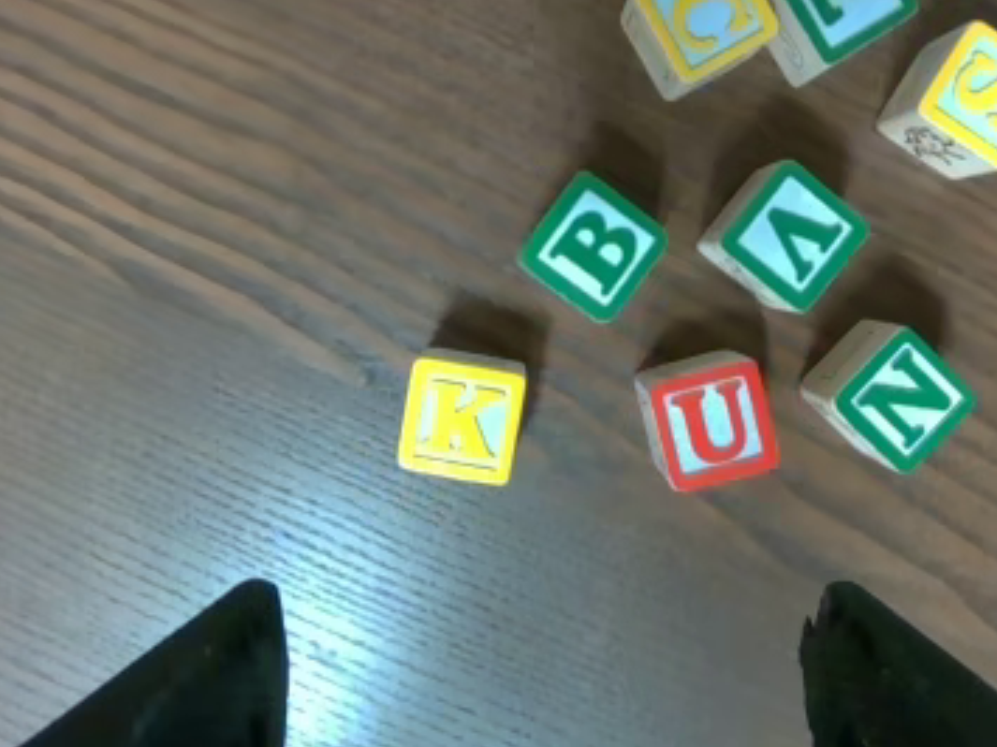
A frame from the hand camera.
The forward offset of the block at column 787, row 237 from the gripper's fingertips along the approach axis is 15.4 centimetres.
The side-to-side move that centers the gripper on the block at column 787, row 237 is 6.5 centimetres right.
